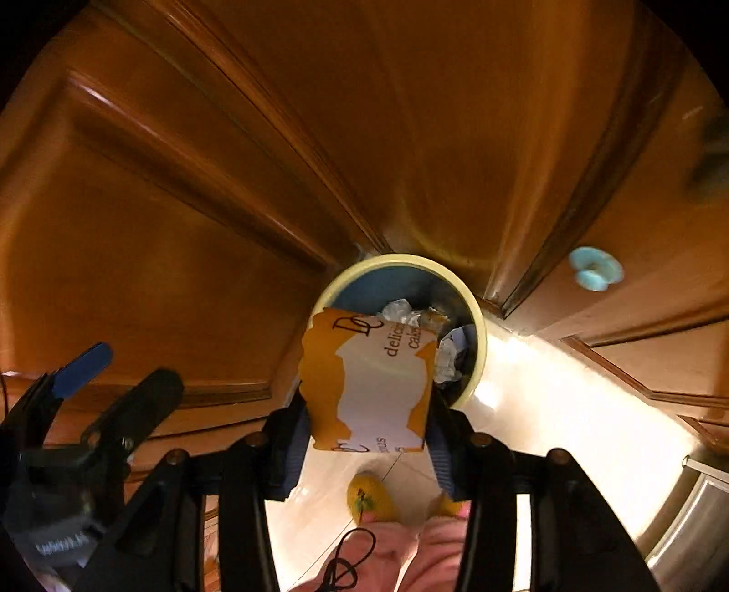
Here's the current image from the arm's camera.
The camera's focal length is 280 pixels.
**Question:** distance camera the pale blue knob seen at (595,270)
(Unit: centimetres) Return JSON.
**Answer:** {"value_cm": 13.5}

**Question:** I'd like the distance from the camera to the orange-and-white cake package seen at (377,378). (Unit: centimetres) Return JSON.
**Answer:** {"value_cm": 10.1}

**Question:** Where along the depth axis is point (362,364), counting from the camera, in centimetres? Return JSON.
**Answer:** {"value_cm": 10.2}

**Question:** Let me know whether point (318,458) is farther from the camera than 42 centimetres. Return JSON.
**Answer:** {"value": true}

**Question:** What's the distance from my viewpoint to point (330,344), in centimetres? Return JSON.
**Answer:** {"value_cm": 10.6}

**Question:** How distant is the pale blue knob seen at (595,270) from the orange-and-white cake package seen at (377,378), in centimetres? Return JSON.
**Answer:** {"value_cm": 15.7}

